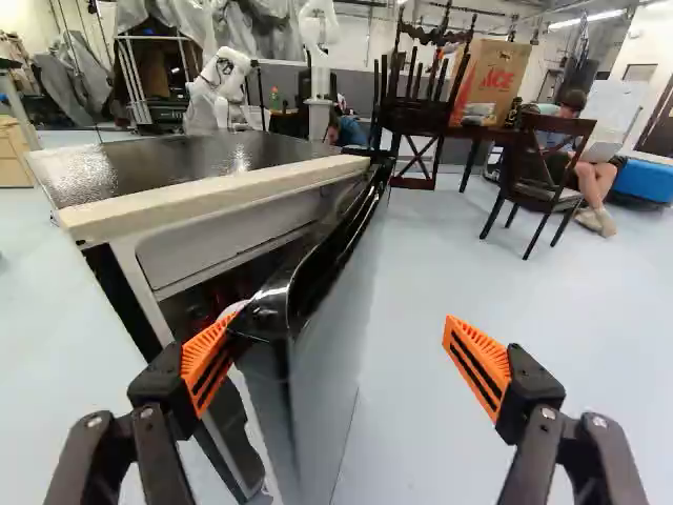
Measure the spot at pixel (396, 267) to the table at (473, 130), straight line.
about 140.7 centimeters
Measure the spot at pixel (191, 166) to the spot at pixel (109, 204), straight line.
about 14.3 centimeters
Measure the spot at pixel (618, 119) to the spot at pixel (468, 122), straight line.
about 542.5 centimeters
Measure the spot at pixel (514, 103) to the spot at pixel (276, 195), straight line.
about 272.8 centimeters
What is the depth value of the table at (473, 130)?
about 206.0 centimeters
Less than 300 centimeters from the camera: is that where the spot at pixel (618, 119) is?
no
